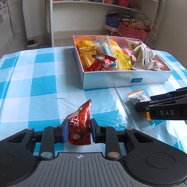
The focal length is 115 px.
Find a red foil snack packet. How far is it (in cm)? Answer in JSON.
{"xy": [80, 119], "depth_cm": 14.0}
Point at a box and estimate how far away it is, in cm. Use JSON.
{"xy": [126, 79], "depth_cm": 23.4}
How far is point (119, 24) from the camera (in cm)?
99.4
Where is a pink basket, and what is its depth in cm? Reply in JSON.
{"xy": [134, 31], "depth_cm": 87.9}
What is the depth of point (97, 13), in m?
1.050
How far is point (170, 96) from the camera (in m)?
0.164
